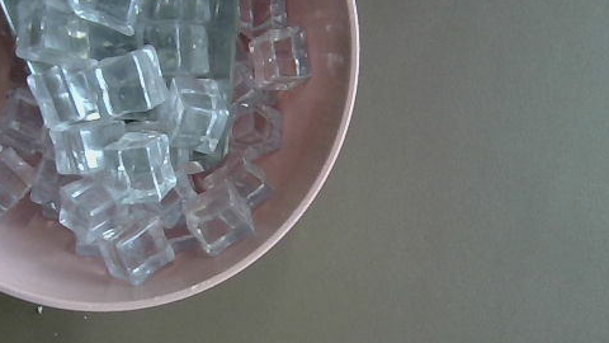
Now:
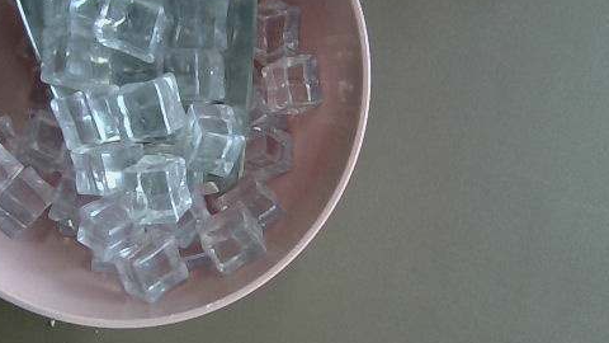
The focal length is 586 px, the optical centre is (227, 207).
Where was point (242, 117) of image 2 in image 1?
[227, 91]
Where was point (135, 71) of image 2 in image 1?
[115, 46]
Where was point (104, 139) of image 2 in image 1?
[83, 115]
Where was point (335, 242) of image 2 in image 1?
[328, 222]
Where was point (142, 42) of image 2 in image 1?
[120, 13]
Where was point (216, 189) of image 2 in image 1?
[201, 168]
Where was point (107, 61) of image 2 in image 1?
[85, 35]
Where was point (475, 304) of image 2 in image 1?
[471, 284]
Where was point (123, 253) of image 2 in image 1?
[106, 235]
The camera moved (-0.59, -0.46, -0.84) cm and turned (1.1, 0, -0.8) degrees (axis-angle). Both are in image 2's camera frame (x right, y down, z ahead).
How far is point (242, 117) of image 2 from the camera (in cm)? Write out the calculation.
Match in image 1: (227, 91)
Lens distortion: small
Without the rotation = (227, 91) rotated by (-1.1, 0, 0.8) degrees = (229, 103)
Disparity in y = 103 − 117 = -14 px
Pixels from centre = 103 − 207 = -104 px
Depth = (focal length × move down − pixels from centre × move ahead) ÷ disparity = (586 × (-0.46) − (-104) × (-0.84)) ÷ (-14) = (-269.56 − 87.36) ÷ (-14) = -356.92 ÷ (-14) = 25.5 cm
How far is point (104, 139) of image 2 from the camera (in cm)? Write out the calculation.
Match in image 1: (83, 115)
Lens distortion: small
Without the rotation = (83, 115) rotated by (-1.1, 0, 0.8) degrees = (85, 125)
Disparity in x = 85 − 104 = -19 px
Pixels from centre = 85 − 227 = -142 px
Depth = (focal length × move right − pixels from centre × move ahead) ÷ disparity = (586 × (-0.59) − (-142) × (-0.84)) ÷ (-19) = (-345.74 − 119.28) ÷ (-19) = -465.02 ÷ (-19) = 24.5 cm
